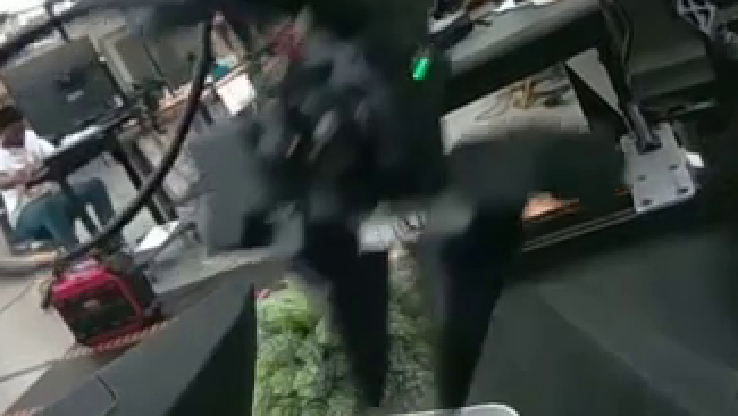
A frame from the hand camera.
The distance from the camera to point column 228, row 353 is 0.08 meters.
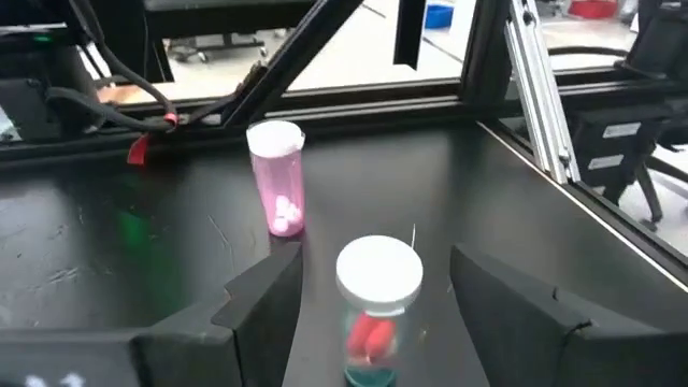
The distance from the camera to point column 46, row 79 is 0.23 meters.
